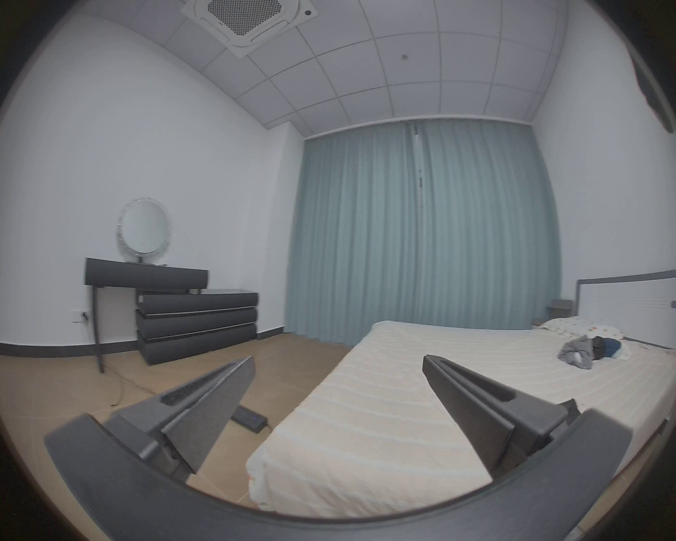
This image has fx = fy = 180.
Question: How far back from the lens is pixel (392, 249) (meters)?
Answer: 1.914

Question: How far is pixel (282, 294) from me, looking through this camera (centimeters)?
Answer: 228.2

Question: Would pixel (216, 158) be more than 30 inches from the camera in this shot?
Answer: Yes.

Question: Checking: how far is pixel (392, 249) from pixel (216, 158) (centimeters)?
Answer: 222.3

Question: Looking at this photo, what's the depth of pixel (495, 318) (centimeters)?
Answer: 145.7

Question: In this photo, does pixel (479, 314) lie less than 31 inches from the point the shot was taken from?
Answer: No.

